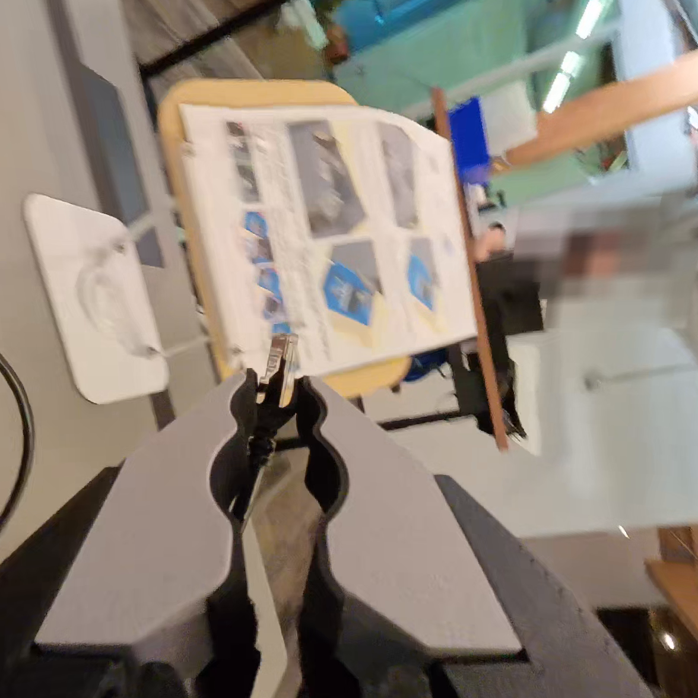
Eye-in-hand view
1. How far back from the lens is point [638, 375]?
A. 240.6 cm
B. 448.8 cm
B.
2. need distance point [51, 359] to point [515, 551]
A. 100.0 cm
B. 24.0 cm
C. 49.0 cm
C.
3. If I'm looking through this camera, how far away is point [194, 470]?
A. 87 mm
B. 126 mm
A.
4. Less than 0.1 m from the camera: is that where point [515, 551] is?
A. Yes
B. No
A.
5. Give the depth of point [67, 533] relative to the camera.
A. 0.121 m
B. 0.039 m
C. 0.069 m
C.
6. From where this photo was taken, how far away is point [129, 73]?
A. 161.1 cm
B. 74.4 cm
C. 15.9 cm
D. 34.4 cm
B.
